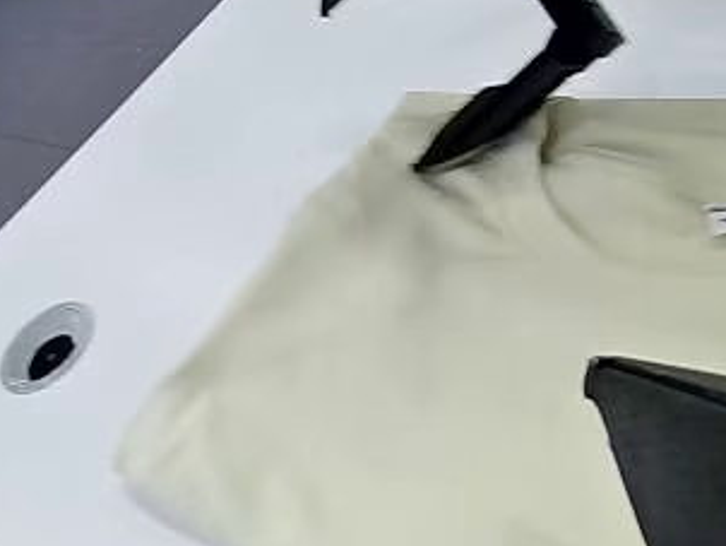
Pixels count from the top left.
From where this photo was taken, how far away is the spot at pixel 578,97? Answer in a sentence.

From where the picture was taken, the spot at pixel 578,97 is about 40.0 cm away.

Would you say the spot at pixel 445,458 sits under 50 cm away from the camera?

Yes.

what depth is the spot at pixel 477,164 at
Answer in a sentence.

The depth of the spot at pixel 477,164 is 38.4 cm.

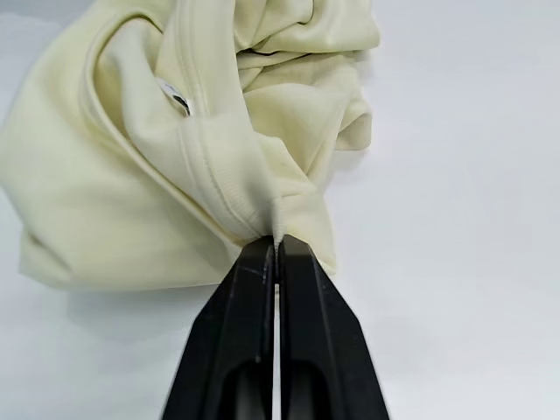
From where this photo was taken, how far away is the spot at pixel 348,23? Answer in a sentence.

From where the picture was taken, the spot at pixel 348,23 is about 17.2 cm away.

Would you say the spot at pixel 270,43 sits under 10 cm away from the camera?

No.

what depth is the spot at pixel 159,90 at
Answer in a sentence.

The depth of the spot at pixel 159,90 is 10.6 cm.

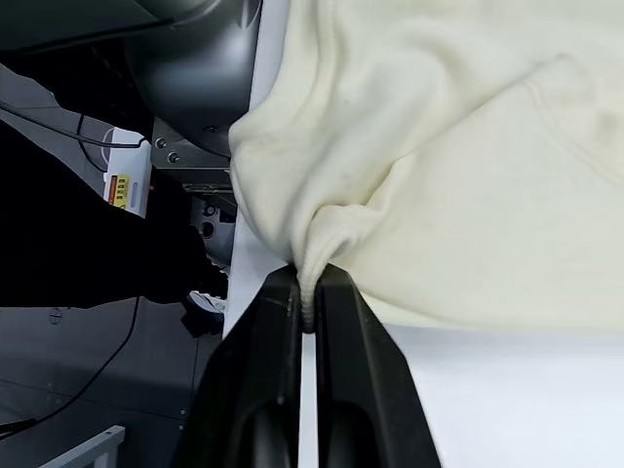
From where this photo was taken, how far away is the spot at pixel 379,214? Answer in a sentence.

From where the picture was taken, the spot at pixel 379,214 is about 10.6 cm away.

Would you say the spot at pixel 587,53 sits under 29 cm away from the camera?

Yes.

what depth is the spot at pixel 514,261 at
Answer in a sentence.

The depth of the spot at pixel 514,261 is 11.0 cm.

